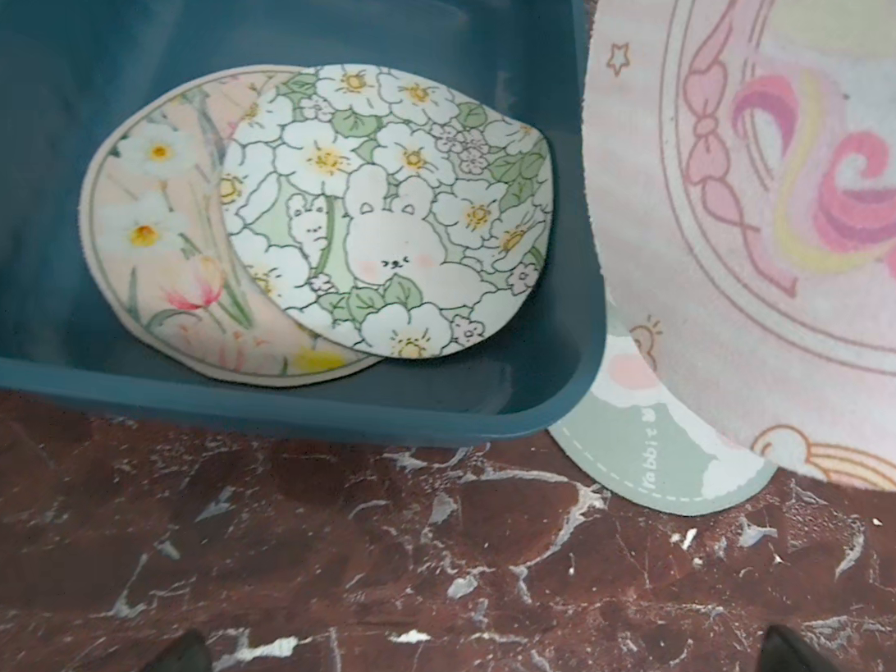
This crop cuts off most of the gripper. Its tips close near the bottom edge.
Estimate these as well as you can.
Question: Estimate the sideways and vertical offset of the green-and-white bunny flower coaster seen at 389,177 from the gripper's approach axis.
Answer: 2.0 inches to the left and 1.0 inches up

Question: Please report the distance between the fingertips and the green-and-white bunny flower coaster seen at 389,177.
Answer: Roughly 9.6 inches

